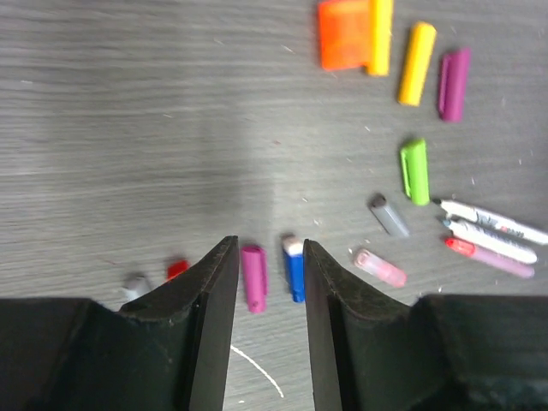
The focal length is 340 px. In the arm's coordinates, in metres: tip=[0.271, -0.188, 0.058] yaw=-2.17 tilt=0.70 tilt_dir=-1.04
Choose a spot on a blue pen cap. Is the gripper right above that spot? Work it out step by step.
Blue pen cap: pixel (294, 259)
Going straight down, the gripper lands at: (244, 217)
Offset right in the picture: about 0.027 m
Offset up in the picture: about -0.024 m
Picture right, in the arm's axes = (cos(yaw), sin(yaw)) = (cos(-2.17), sin(-2.17)) = (-0.564, -0.826)
Picture up, in the arm's axes = (-sin(yaw), cos(yaw)) = (0.826, -0.564)
Move = offset right * picture right + offset up * picture up = 0.027 * (-0.564, -0.826) + (-0.024) * (0.826, -0.564) = (-0.035, -0.009) m
Target = tip + move = (0.271, -0.188) + (-0.035, -0.009) = (0.236, -0.197) m
Distance to move = sqrt((-0.035)^2 + (-0.009)^2) = 0.036 m
Lined up (within 0.02 m)? 0.036 >= 0.02, so no
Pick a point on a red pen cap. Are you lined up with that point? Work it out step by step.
Red pen cap: pixel (467, 248)
Going straight down, the gripper lands at: (244, 217)
Offset right in the picture: about 0.164 m
Offset up in the picture: about -0.036 m
Picture right, in the arm's axes = (cos(yaw), sin(yaw)) = (cos(-2.17), sin(-2.17)) = (-0.564, -0.826)
Picture up, in the arm's axes = (-sin(yaw), cos(yaw)) = (0.826, -0.564)
Move = offset right * picture right + offset up * picture up = 0.164 * (-0.564, -0.826) + (-0.036) * (0.826, -0.564) = (-0.122, -0.115) m
Target = tip + move = (0.271, -0.188) + (-0.122, -0.115) = (0.149, -0.303) m
Distance to move = sqrt((-0.122)^2 + (-0.115)^2) = 0.168 m
Lined up (within 0.02 m)? 0.168 >= 0.02, so no
